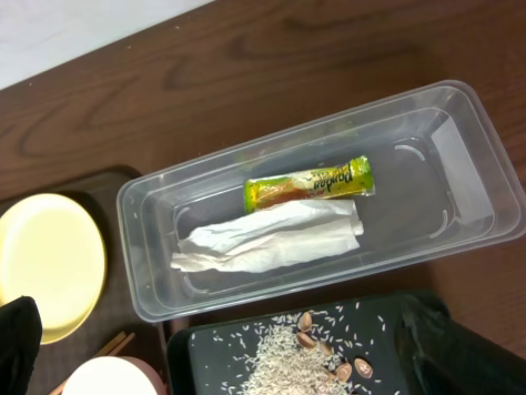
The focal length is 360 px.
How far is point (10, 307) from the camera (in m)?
0.09
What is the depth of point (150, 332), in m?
0.41
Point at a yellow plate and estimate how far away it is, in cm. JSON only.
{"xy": [44, 250], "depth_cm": 47.3}
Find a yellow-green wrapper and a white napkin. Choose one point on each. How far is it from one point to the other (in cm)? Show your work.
Yellow-green wrapper: at (341, 181), depth ≈ 36.4 cm
White napkin: at (303, 231), depth ≈ 35.8 cm
Gap across the image ≈ 6.4 cm
Depth gap = 36.4 - 35.8 = 0.6 cm
Total distance = √(gap across the image² + depth gap²) = √(6.4² + 0.6²) = 6.4 cm
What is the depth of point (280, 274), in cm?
37.9
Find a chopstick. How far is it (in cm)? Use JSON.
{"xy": [121, 340], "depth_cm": 42.2}
